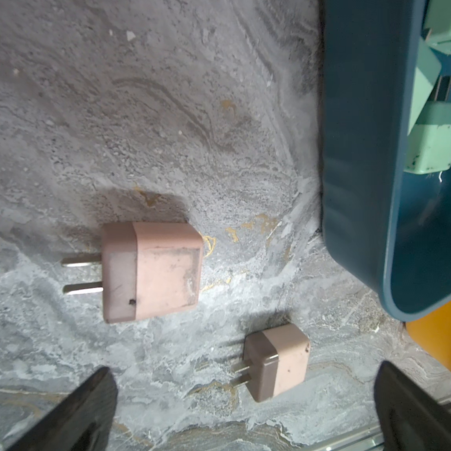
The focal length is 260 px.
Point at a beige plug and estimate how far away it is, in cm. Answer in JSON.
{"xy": [276, 349], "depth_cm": 18.4}
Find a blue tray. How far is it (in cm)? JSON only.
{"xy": [417, 233], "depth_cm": 23.2}
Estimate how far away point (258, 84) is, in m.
0.144
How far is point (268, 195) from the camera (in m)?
0.169
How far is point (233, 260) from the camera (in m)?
0.173
